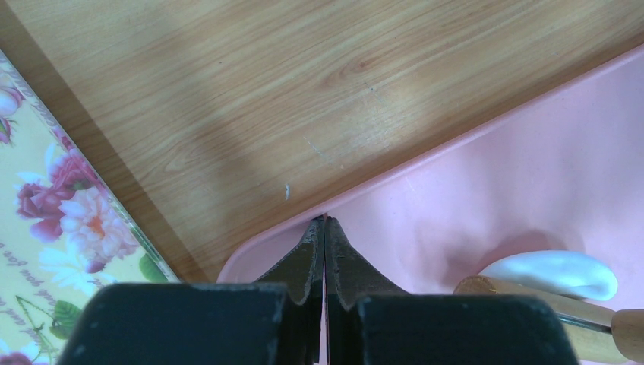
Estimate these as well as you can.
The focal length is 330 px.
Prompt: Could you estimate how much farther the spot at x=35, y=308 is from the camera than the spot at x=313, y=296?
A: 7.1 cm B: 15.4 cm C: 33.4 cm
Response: A: 7.1 cm

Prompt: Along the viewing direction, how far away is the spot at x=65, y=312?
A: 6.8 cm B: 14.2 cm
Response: B: 14.2 cm

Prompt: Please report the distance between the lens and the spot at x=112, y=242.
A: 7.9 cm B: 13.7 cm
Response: B: 13.7 cm

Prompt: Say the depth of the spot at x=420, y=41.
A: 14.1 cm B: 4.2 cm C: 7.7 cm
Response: A: 14.1 cm

